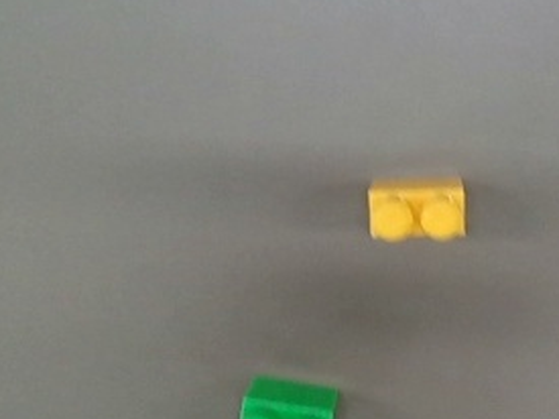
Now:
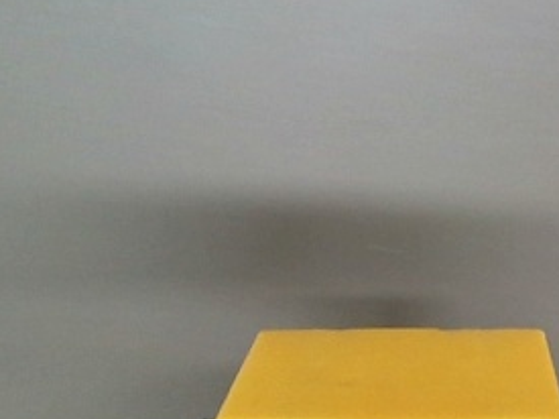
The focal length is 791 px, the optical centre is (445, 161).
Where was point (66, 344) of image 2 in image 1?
[470, 191]
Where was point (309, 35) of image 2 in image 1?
out of view
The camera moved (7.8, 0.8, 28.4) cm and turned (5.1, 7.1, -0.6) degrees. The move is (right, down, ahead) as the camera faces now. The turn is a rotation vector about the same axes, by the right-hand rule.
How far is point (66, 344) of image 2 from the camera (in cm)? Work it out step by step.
In image 1: (470, 191)
Lens distortion: small
Corrected for the turn = (470, 191) rotated by (-5.1, -7.1, 0.6) degrees = (371, 262)
Shift in x = 371 - 66 = 305 px
Pixels from centre = 371 - 445 = -74 px
Depth = (focal length * move right - pixels from centre * move ahead) / shift = (791 * 7.8 - (-74) * 28.4) / 305 = (6169.8 - (-2101.6)) / 305 = 8271.4 / 305 = 27.1 cm
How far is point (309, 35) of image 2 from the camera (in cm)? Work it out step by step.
In image 1: out of view, so can't triangulate
Depth by eye ~ 26.9 cm
